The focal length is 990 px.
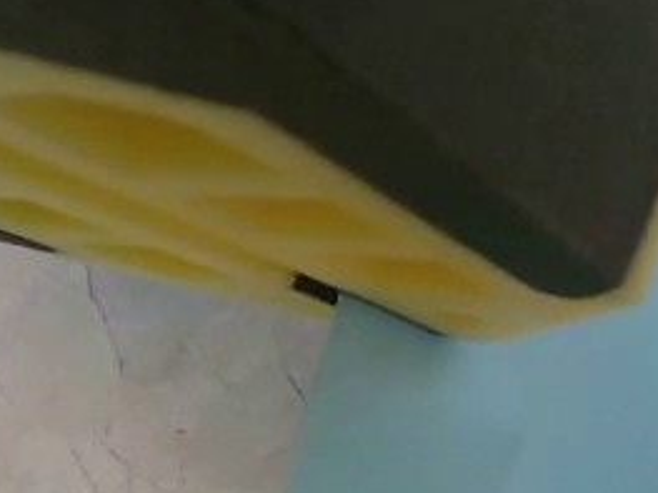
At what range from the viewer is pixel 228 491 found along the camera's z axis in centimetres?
13.3

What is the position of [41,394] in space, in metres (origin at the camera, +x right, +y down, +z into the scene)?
(-0.042, 0.021, 0.140)

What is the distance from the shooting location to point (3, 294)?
15.1 centimetres

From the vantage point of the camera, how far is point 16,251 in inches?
6.16

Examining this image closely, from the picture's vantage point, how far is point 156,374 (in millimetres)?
144

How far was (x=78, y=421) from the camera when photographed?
13.7 centimetres

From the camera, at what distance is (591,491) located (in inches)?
5.42

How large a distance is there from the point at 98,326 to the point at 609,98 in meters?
0.114

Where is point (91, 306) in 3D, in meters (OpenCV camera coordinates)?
(-0.037, 0.009, 0.151)

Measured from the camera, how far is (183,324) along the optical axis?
0.495 ft

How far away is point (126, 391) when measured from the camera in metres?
0.142

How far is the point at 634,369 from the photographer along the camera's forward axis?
15.3cm

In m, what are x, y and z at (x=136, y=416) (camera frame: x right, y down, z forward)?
(-0.028, 0.024, 0.139)
